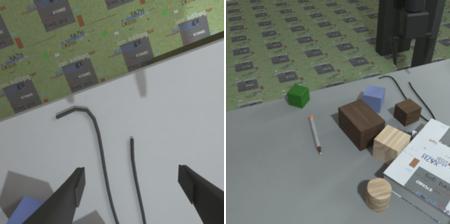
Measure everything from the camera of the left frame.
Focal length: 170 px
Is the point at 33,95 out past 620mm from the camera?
yes
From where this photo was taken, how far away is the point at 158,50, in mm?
approximately 1003mm
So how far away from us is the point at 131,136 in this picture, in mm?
approximately 191mm
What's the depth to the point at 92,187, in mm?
approximately 202mm
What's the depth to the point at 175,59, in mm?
approximately 175mm
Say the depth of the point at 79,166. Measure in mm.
approximately 196mm
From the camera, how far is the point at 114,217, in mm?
approximately 208mm
